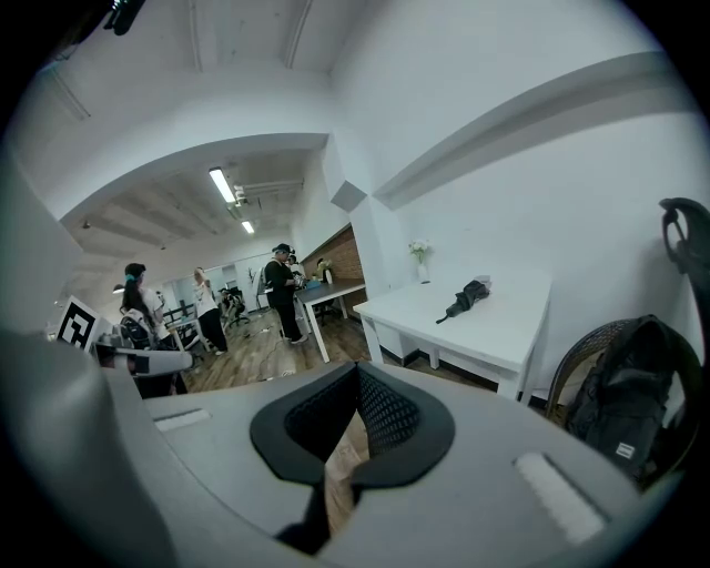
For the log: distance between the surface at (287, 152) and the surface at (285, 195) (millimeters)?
1599 mm.
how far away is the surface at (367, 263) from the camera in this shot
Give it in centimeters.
150 cm.
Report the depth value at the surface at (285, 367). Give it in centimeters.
179 cm.
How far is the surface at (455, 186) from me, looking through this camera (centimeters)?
77 cm.
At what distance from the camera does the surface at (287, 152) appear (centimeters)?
235 cm.
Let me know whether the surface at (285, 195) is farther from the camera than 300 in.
No.
